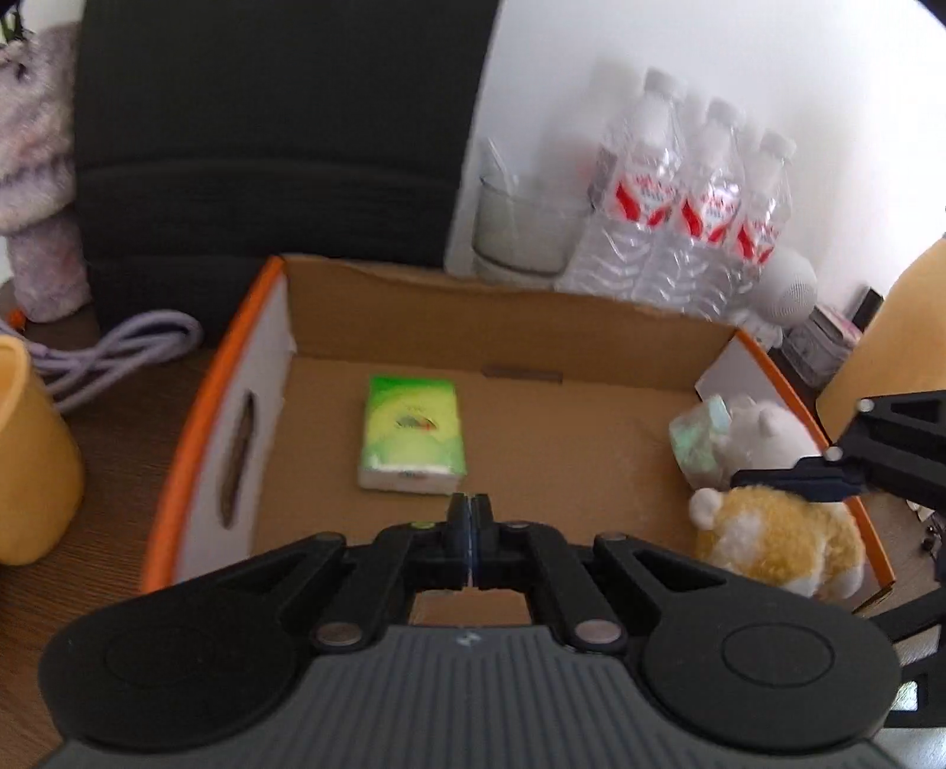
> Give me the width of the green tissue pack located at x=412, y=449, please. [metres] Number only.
0.050
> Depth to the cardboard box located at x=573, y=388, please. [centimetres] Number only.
31.1
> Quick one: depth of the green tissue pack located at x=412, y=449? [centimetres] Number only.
21.7
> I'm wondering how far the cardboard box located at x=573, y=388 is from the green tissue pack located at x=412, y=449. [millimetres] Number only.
142
